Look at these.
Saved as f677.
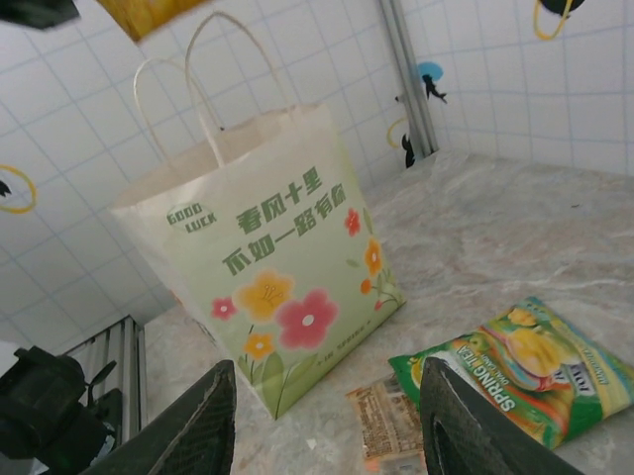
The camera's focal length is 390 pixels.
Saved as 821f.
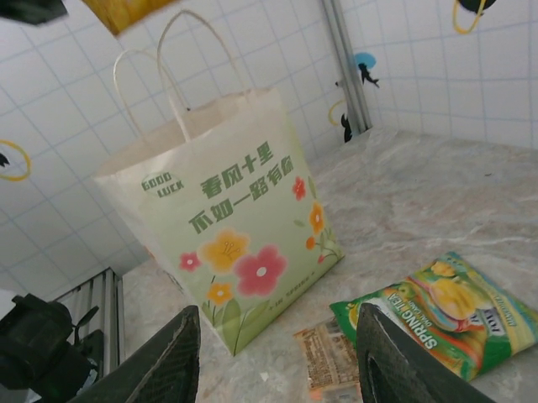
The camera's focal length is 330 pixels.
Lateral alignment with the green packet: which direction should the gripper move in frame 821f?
right
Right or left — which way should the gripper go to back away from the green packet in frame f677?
left
